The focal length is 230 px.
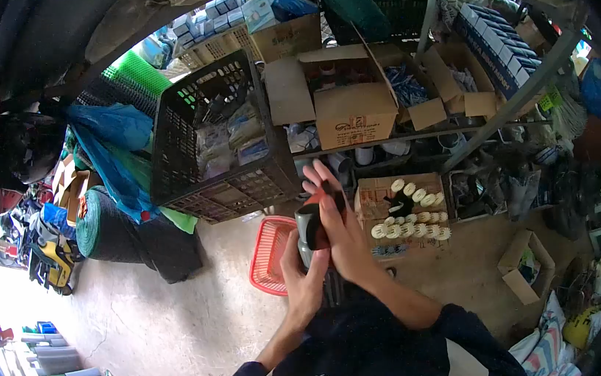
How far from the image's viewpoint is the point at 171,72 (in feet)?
6.357

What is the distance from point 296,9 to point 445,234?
1103 mm

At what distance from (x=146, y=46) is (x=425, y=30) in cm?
179.4

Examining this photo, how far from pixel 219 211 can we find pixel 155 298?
64.39 inches

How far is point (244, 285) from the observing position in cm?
145.9

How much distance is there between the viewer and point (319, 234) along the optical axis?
0.840 feet

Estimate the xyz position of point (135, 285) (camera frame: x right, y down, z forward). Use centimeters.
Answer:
(-158.6, 95.7, 160.3)

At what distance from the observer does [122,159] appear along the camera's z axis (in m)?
0.433

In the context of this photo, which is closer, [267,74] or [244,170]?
[244,170]

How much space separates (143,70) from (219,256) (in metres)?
1.470

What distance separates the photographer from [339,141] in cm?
67.7

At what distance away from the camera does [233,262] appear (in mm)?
1502

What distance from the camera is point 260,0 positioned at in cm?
58.4

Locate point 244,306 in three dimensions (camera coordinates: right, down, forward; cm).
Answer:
(-38.8, 84.1, 140.7)

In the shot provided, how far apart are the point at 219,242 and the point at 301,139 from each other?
1108 mm

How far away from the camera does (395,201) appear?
3.663 ft

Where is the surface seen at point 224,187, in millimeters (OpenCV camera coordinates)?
(-182, 0, 518)

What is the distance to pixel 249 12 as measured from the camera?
2.019ft

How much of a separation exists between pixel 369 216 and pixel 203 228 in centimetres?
120.3
